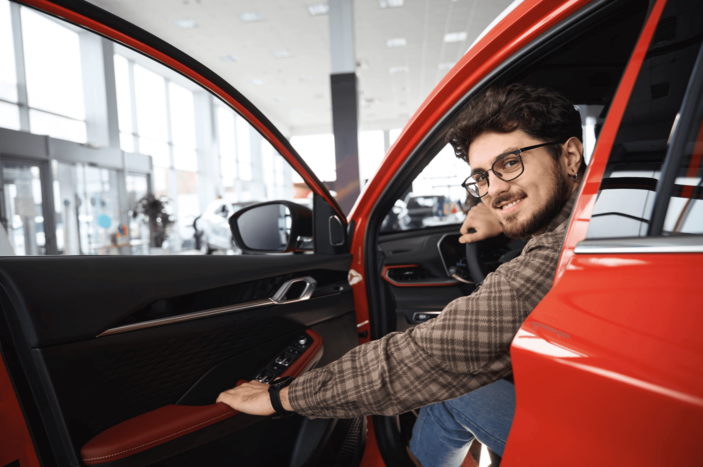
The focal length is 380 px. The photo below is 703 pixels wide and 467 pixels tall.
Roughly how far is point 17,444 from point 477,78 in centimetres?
126

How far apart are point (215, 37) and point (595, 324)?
1089 cm

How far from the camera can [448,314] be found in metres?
0.77

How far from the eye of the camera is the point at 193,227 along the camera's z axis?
11.3m

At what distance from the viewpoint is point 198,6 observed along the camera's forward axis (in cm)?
790

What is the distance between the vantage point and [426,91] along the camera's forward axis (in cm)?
1499

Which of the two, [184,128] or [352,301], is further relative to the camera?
[184,128]

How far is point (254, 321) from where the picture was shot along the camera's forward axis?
1.08m

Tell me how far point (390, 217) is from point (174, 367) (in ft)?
16.5

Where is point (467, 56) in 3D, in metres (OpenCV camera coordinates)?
(0.30, -0.45, 0.98)

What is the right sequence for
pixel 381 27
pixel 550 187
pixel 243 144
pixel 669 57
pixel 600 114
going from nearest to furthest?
1. pixel 669 57
2. pixel 550 187
3. pixel 600 114
4. pixel 381 27
5. pixel 243 144

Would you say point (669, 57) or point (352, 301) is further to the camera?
point (352, 301)

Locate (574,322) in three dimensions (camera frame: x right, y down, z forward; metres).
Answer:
(0.32, 0.13, 0.56)

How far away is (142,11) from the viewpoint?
8195 millimetres

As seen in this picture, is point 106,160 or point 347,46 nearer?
point 347,46

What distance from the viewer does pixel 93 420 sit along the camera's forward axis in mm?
787

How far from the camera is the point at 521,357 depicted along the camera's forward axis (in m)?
0.60

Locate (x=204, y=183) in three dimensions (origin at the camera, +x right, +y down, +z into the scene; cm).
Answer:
(-556, -190, 1460)

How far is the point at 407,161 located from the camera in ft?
3.96

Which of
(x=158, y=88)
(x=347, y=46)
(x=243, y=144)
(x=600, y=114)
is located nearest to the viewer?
(x=600, y=114)

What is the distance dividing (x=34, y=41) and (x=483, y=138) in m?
9.96

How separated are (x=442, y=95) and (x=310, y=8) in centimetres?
847

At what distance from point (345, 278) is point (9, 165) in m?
8.83
